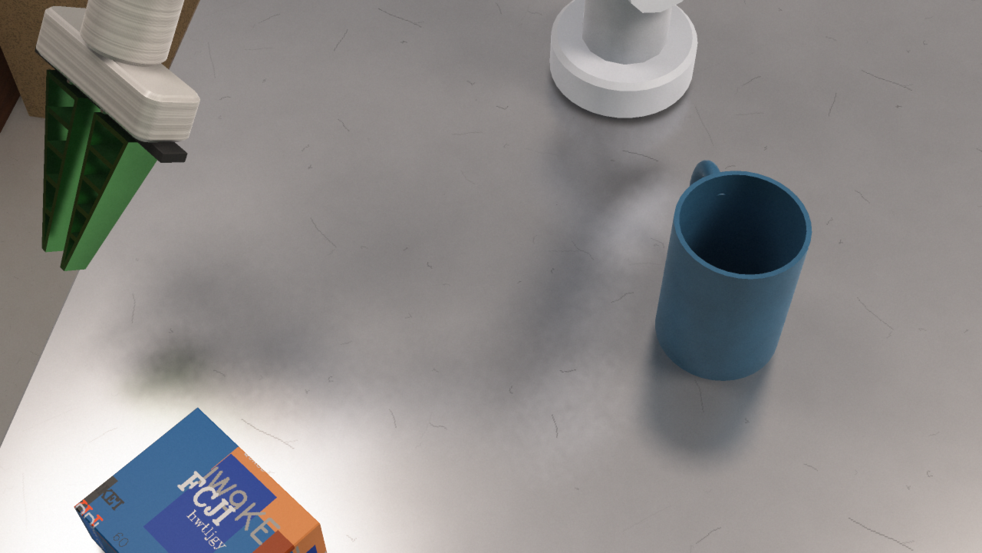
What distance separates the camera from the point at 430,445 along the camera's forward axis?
79.3 centimetres

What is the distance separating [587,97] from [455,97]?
0.313ft

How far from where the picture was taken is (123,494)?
2.388ft

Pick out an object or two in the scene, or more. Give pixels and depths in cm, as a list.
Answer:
- mug (720,303): 75.5 cm

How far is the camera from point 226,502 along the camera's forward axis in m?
0.725

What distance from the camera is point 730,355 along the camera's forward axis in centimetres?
79.5

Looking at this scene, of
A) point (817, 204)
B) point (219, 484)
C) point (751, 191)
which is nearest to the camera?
point (219, 484)

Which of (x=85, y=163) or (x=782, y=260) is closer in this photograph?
(x=85, y=163)

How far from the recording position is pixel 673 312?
793 millimetres

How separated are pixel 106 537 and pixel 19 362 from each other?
1122 mm

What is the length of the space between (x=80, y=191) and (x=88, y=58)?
0.076m

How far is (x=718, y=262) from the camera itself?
84.5cm

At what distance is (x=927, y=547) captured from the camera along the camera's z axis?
0.755 meters

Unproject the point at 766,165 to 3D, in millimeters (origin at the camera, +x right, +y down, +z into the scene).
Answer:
(190, -76, 919)

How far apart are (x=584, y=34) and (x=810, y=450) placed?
13.04 inches

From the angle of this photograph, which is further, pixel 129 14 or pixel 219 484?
pixel 219 484

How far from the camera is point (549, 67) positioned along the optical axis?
3.196 feet

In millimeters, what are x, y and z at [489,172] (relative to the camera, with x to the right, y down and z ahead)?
(-1, -71, 916)
